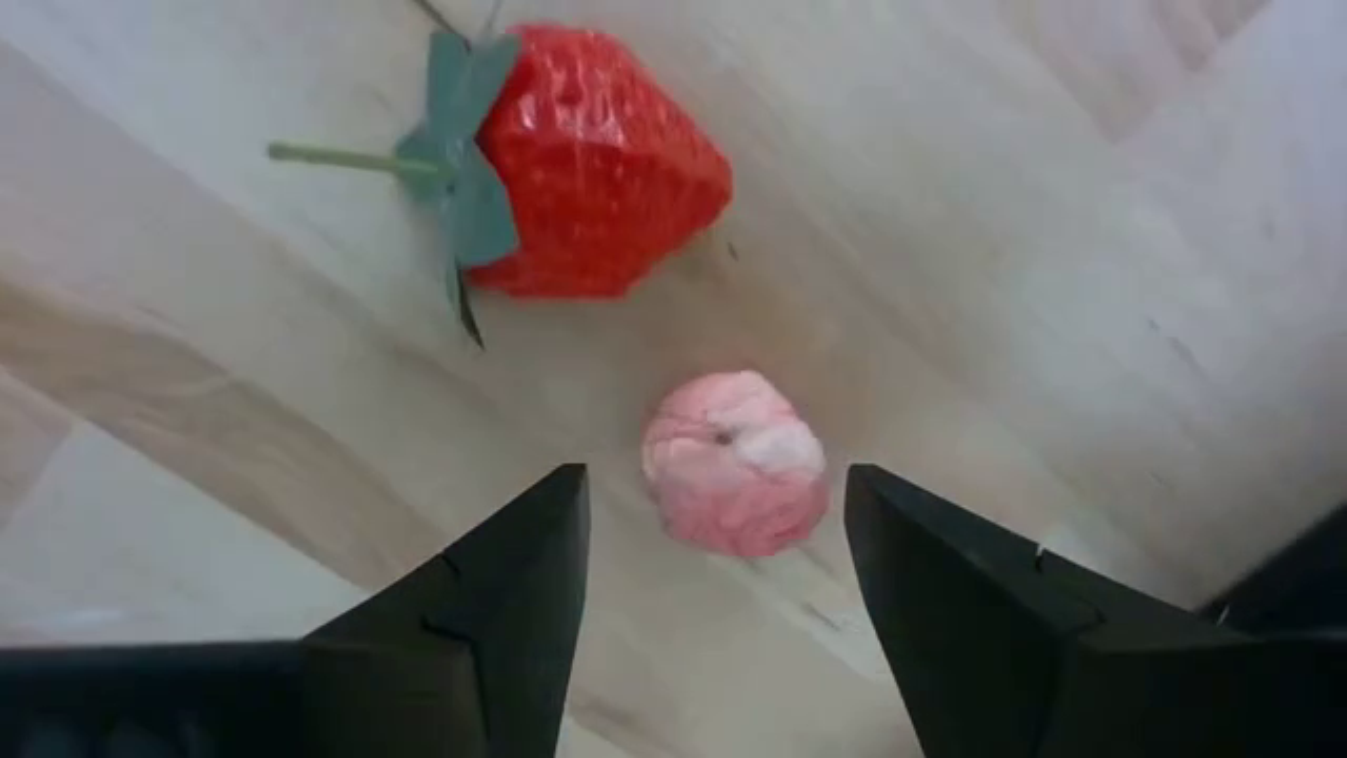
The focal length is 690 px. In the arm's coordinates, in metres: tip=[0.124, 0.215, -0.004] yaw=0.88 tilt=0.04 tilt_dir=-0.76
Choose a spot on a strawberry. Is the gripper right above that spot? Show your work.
Strawberry: at (590, 190)
Spot straight below the gripper: (737, 492)
Gap right in the image: about -0.019 m
Gap up in the image: about 0.049 m
Image right, in the arm's axes = (cos(yaw), sin(yaw)) = (cos(0.88), sin(0.88)) = (0.637, 0.771)
Image up, in the arm's axes = (-sin(yaw), cos(yaw)) = (-0.771, 0.637)
Move = gap right * image right + gap up * image up = -0.019 * (0.637, 0.771) + 0.049 * (-0.771, 0.637) = (-0.050, 0.017) m
New position = tip + move = (0.124, 0.215) + (-0.050, 0.017) = (0.074, 0.232) m
Distance to move = sqrt((-0.050)^2 + 0.017^2) = 0.053 m
Lined up (within 0.02 m)? 0.053 >= 0.02, so no
